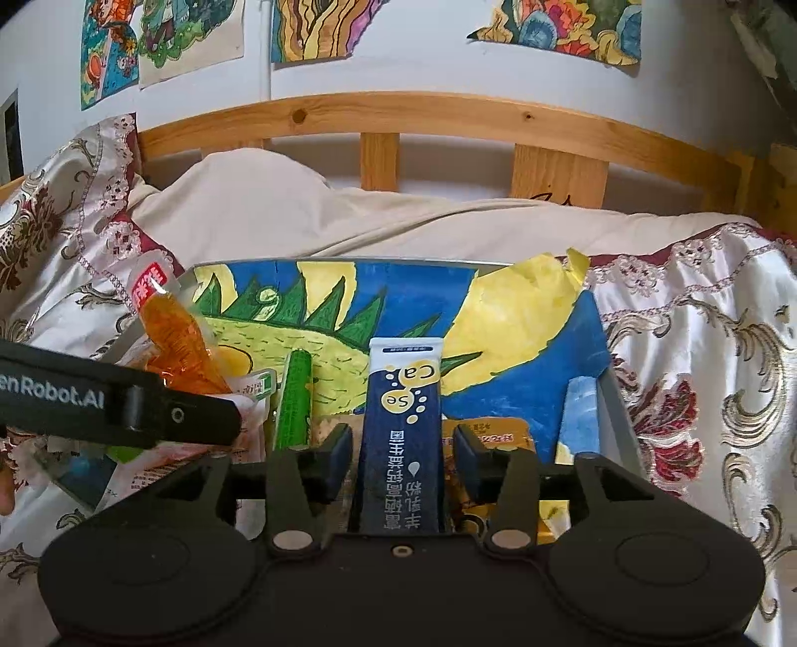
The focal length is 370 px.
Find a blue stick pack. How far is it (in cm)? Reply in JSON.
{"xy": [401, 423], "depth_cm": 17.1}
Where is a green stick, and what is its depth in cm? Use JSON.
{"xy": [294, 398], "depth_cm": 18.6}
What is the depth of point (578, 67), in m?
0.350
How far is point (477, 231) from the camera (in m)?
0.351
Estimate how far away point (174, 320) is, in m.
0.164
